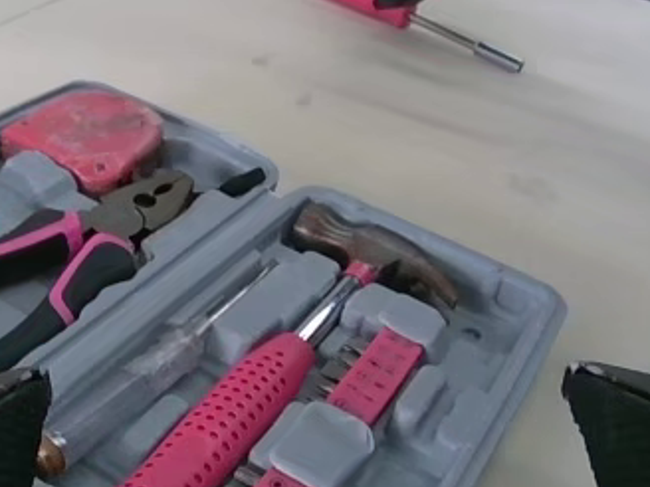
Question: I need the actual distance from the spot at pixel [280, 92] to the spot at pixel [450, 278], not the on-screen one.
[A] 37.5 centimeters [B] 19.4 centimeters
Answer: B

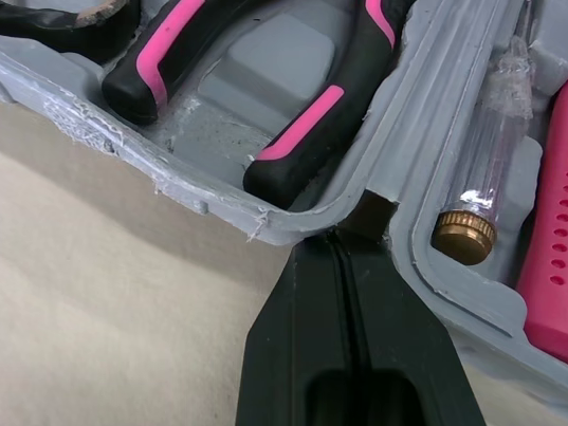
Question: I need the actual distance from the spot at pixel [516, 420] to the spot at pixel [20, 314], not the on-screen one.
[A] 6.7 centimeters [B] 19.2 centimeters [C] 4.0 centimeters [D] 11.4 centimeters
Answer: D

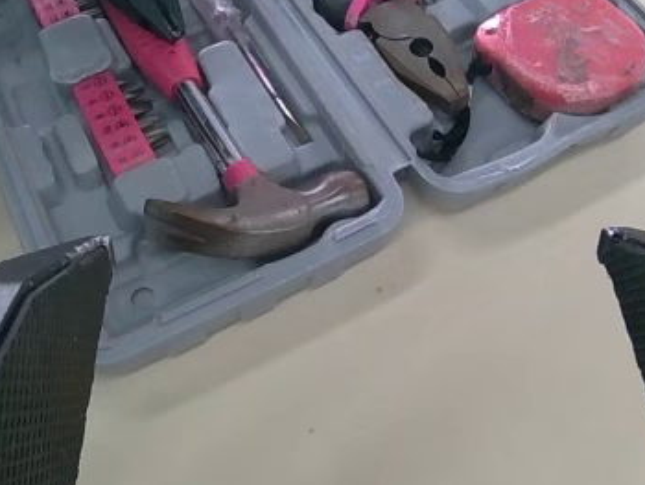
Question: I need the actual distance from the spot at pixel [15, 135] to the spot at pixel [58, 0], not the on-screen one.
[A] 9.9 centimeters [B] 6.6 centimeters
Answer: B

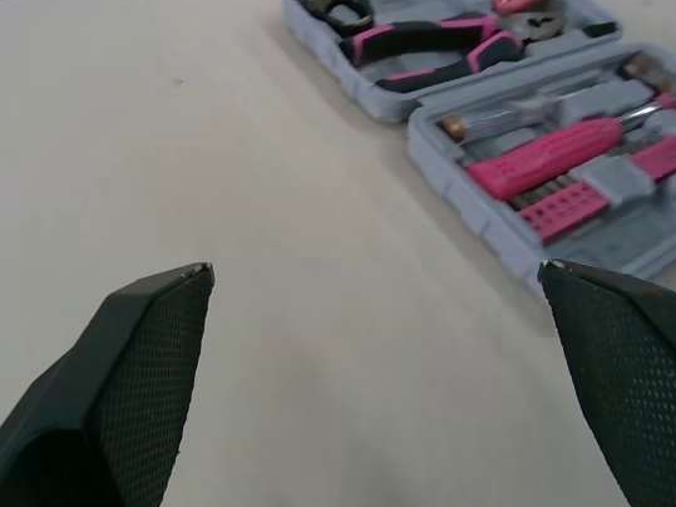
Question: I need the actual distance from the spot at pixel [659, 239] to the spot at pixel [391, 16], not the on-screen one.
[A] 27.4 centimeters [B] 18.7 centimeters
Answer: B

